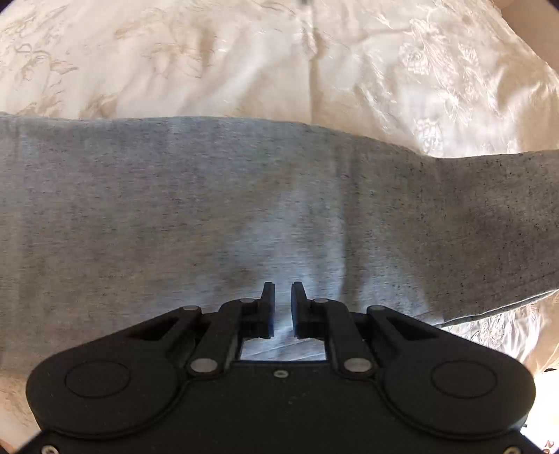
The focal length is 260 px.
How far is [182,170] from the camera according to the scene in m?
0.167

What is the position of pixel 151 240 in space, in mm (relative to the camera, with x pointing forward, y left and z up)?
(156, 86, -8)

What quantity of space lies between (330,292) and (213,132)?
5.36 inches

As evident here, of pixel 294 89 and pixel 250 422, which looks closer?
pixel 250 422

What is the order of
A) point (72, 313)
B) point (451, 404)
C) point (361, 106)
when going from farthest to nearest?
point (361, 106) → point (72, 313) → point (451, 404)

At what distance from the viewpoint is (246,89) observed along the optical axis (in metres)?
0.196

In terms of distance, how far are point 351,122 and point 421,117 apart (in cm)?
10.4

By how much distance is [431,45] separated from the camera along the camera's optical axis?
0.297 metres

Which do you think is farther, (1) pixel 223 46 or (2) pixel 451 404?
(1) pixel 223 46

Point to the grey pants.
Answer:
(245,209)

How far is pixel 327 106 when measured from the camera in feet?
0.730

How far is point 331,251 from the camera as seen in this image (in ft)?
0.543

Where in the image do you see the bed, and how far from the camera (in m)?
(209,59), 0.187 m

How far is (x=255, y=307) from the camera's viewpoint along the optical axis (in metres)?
0.104

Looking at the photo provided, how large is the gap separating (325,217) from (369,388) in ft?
0.416

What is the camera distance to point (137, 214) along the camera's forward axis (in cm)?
15.6

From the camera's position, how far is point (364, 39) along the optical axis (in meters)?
0.248

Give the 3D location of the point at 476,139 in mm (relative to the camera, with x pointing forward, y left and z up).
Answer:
(278, -274, 127)

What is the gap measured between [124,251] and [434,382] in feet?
0.584
